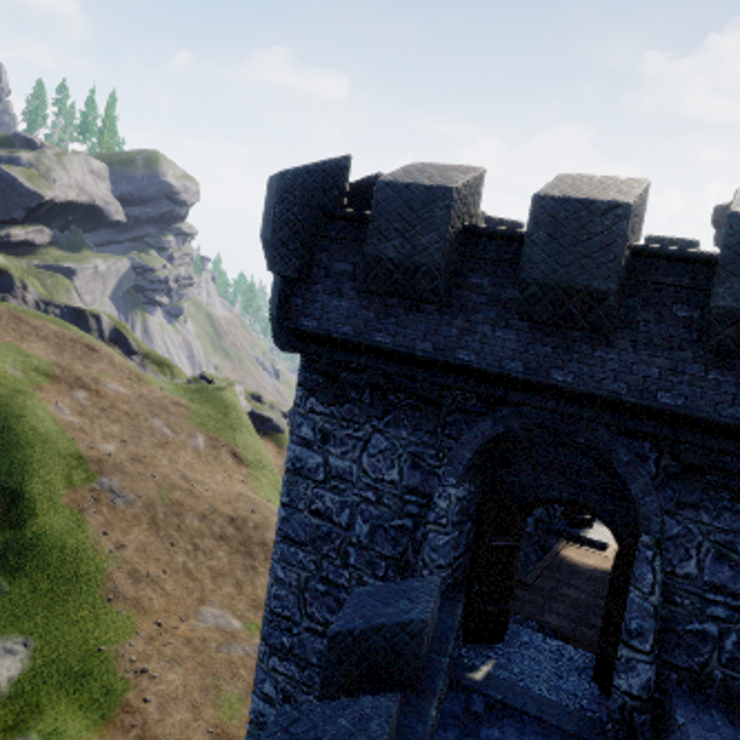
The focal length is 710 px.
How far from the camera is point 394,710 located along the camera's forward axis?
23.8 ft

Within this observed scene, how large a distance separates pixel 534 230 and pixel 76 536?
2904 centimetres

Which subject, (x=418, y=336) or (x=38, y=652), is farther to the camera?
(x=38, y=652)

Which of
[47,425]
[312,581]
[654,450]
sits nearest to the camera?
[654,450]

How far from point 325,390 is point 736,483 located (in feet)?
21.6

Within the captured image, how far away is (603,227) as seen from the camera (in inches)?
372

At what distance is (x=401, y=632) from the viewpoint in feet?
30.2

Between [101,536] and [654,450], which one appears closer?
[654,450]

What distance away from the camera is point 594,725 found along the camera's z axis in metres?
11.0

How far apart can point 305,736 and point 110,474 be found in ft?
109

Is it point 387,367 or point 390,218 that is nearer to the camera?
point 390,218

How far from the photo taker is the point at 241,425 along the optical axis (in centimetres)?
4777

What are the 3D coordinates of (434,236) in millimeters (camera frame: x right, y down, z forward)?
(983, -2059, 10629)

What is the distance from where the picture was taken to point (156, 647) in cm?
2811

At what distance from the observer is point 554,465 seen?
12235mm

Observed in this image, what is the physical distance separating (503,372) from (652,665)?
4.57 meters

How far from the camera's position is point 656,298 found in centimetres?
969

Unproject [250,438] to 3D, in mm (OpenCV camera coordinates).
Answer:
(-7814, 4275, 47067)

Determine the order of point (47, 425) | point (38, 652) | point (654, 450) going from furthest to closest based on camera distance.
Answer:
point (47, 425) → point (38, 652) → point (654, 450)

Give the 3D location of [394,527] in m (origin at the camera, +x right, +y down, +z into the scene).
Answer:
(0.42, 2.63, 12.46)

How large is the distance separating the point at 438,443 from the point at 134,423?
35023 millimetres

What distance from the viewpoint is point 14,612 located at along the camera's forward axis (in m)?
28.9

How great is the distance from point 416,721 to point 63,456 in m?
33.1
